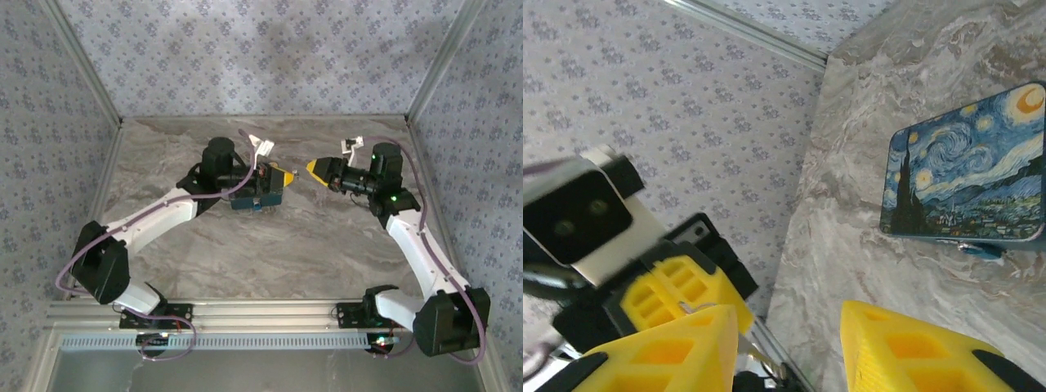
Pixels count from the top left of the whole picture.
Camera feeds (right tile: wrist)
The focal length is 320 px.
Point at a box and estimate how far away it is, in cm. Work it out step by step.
Position in the image: (964, 171)
Endpoints: (962, 107), (962, 250)
Size in the image = 250 - 107 = 143 px
Real size ≈ 13.9 cm
Distance = focal length · real size / size in the image = 320 · 13.9 / 143 = 31.1 cm
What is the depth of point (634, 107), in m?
0.716
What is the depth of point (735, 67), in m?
0.798
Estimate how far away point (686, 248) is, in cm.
16.2
